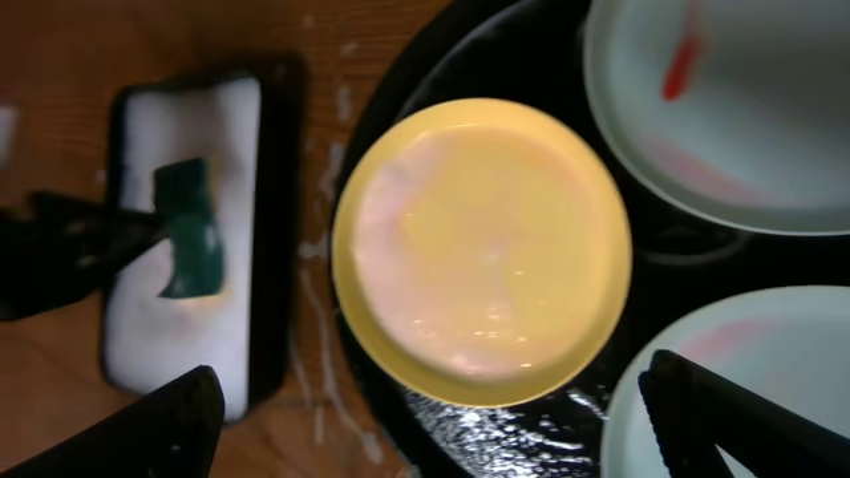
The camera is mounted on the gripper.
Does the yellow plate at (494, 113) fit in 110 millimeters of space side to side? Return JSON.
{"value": false}
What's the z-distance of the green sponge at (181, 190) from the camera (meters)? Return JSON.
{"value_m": 0.353}
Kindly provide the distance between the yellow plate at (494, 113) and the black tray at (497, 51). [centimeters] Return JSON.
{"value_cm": 4.4}
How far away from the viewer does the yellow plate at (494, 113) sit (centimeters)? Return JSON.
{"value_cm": 25.6}
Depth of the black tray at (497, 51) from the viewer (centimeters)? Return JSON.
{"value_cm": 26.8}
